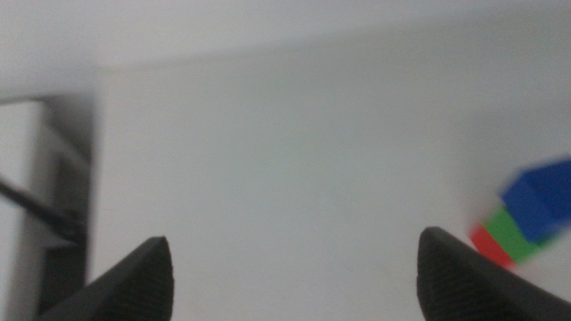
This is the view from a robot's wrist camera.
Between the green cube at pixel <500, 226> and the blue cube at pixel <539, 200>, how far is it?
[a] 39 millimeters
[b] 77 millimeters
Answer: b
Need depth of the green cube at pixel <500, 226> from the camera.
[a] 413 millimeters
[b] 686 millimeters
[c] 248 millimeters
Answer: a
